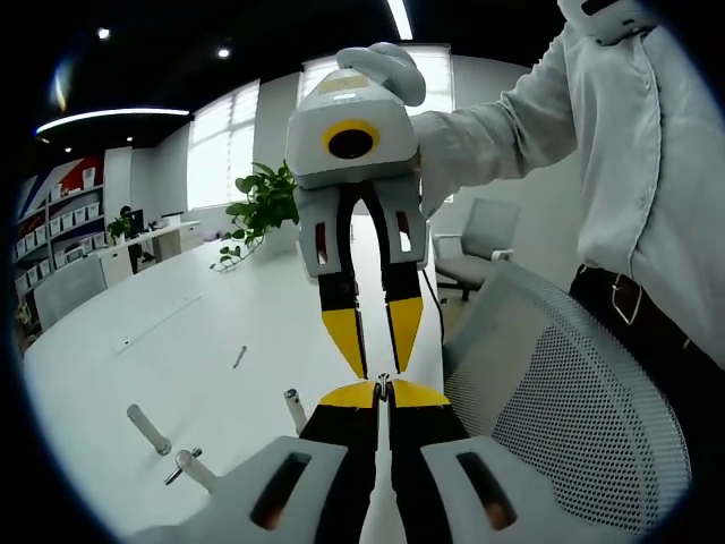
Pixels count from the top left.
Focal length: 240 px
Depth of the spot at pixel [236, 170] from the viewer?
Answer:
Roughly 263 cm
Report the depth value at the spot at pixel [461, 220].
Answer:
Roughly 225 cm
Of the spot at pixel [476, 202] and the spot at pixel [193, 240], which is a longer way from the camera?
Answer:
The spot at pixel [193, 240]
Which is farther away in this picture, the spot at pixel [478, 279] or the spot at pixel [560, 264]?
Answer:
The spot at pixel [560, 264]
